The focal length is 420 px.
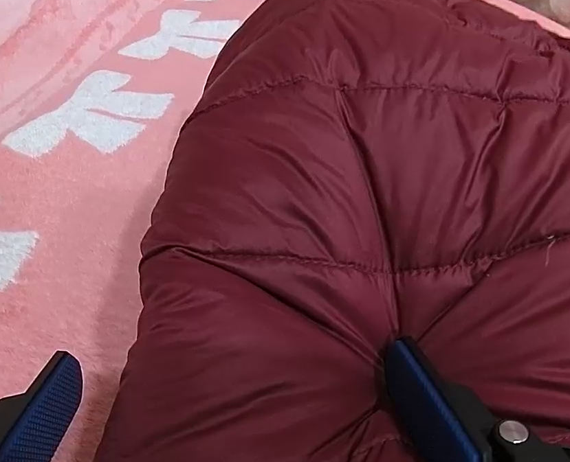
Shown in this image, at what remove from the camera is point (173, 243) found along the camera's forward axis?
0.108 meters

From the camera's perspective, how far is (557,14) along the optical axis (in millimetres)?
446

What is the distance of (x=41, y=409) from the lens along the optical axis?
0.079 metres

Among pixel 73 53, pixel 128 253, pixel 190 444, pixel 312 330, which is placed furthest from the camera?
pixel 73 53

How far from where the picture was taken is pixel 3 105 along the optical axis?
278mm

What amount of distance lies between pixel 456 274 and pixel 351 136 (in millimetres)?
50

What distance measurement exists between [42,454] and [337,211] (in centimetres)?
9.7

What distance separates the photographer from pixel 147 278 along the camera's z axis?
4.21 inches

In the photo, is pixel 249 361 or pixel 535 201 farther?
pixel 535 201

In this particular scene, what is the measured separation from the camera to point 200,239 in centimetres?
10.7

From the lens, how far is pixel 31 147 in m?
0.226

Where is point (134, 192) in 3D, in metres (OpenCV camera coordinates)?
(-0.076, -0.020, 0.205)

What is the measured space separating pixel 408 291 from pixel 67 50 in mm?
369

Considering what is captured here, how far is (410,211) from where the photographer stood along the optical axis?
11.8cm

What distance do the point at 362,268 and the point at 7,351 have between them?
131mm

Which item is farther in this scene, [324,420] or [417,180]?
[417,180]

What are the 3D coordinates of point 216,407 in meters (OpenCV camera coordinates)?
(-0.014, 0.037, 0.082)

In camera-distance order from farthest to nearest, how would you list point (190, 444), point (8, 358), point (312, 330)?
1. point (8, 358)
2. point (312, 330)
3. point (190, 444)

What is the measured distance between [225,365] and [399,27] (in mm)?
127

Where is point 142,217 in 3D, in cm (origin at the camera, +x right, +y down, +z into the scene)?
(-6.7, -0.7, 19.3)

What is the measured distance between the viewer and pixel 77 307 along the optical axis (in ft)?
0.497

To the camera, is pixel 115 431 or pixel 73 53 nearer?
pixel 115 431

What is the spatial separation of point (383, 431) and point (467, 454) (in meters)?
0.026
